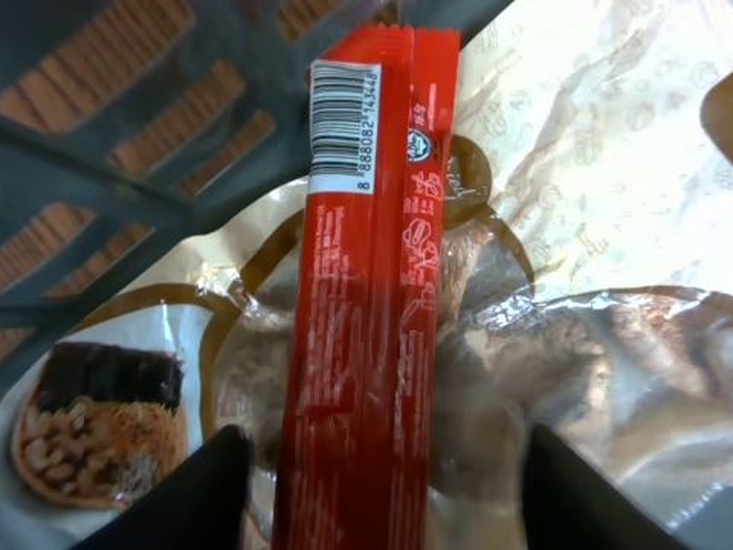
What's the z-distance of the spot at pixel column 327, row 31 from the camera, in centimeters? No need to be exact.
about 10 centimeters
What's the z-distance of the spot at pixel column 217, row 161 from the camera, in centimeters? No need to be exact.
about 11 centimeters
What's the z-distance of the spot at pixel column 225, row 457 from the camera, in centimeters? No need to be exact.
about 8 centimeters
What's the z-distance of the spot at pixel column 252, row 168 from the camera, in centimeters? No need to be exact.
about 12 centimeters
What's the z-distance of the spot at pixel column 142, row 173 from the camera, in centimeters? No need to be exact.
about 10 centimeters
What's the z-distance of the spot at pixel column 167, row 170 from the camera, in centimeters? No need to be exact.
about 10 centimeters
